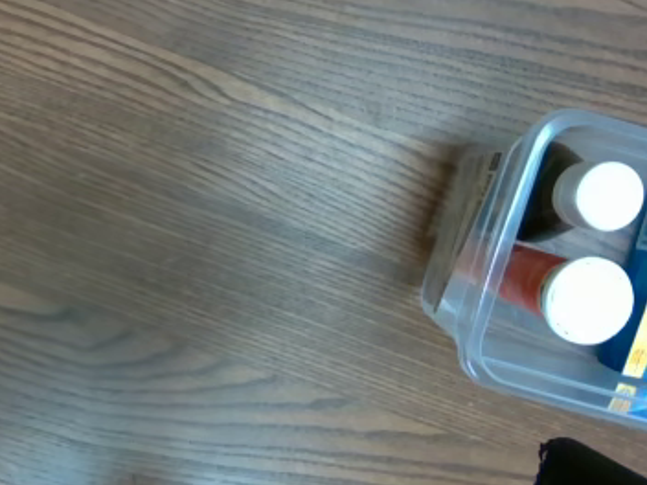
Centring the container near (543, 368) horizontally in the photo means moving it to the left.
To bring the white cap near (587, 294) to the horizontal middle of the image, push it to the left.
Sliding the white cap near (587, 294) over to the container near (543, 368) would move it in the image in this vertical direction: down.
